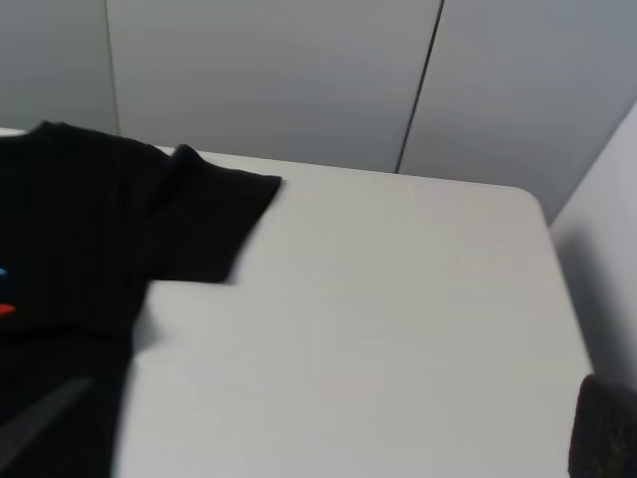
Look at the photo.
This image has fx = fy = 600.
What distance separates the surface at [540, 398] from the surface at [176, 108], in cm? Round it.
52 cm
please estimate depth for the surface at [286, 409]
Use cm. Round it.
47 cm
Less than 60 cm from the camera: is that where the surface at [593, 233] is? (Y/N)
N
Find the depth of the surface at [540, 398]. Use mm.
513 mm
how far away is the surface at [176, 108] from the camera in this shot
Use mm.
741 mm
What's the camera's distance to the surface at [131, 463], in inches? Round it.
17 in
